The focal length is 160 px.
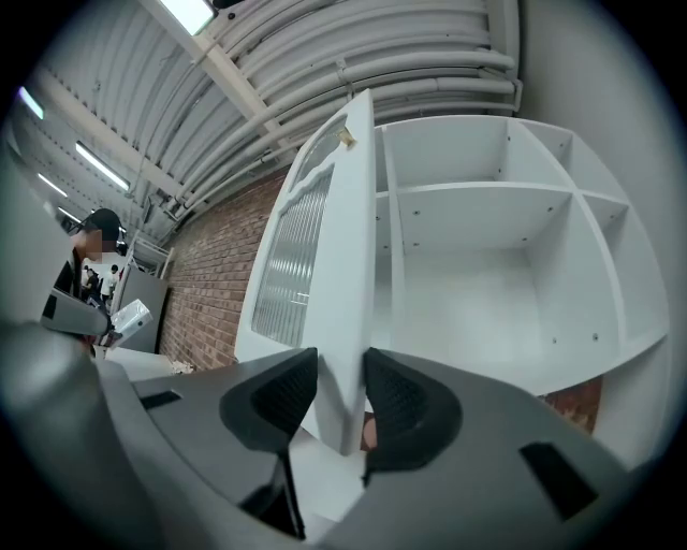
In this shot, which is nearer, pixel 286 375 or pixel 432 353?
pixel 286 375

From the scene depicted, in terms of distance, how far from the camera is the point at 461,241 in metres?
0.352

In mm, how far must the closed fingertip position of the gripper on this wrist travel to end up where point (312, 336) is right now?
21

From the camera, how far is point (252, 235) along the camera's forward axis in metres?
0.934

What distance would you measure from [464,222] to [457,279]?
156 mm

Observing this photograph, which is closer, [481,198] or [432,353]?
[481,198]

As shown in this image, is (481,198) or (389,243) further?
(389,243)

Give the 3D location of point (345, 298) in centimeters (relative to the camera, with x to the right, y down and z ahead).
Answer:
(0.1, 1.8, 11.4)

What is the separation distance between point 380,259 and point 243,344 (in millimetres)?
391

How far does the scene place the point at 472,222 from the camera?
285 mm

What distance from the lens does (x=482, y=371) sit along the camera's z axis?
0.278m

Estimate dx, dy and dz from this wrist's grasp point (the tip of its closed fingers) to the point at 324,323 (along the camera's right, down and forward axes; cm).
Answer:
(-0.7, -1.5, 1.0)

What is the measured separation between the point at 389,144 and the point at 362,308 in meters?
0.389

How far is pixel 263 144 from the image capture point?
0.942m

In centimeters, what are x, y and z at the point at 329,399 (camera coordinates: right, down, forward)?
(-1.1, 9.0, 9.7)

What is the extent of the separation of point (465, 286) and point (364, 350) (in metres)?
0.399

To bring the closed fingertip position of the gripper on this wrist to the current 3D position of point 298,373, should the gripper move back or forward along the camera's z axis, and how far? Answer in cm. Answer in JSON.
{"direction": "back", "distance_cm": 3.0}

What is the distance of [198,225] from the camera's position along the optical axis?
5.333 feet

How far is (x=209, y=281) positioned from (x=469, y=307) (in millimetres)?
1424

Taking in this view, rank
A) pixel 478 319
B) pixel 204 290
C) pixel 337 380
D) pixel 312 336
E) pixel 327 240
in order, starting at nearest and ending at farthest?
pixel 337 380 < pixel 312 336 < pixel 327 240 < pixel 478 319 < pixel 204 290

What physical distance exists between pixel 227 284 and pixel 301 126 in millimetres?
1111

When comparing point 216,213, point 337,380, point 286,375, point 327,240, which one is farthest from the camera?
point 216,213

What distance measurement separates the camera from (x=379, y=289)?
436 mm

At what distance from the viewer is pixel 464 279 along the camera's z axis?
1.208ft

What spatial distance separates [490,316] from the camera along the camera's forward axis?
1.028 ft

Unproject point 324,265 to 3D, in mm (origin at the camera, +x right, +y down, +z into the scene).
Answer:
(-16, -5, 132)

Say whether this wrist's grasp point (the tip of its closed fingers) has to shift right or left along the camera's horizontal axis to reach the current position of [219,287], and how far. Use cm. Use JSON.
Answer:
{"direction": "left", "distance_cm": 79.3}
